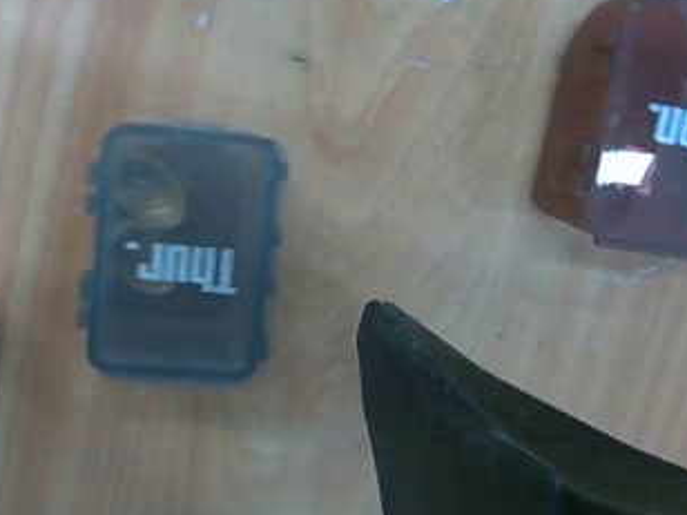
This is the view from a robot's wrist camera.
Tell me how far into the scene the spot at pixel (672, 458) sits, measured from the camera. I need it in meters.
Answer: 0.180
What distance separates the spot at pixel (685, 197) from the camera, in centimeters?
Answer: 14.3
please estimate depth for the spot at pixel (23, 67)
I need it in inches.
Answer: 5.5
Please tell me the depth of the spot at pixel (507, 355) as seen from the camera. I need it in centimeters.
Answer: 16.8
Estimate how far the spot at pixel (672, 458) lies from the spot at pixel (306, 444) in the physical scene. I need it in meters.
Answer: 0.072
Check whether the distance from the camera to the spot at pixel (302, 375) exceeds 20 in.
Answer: no
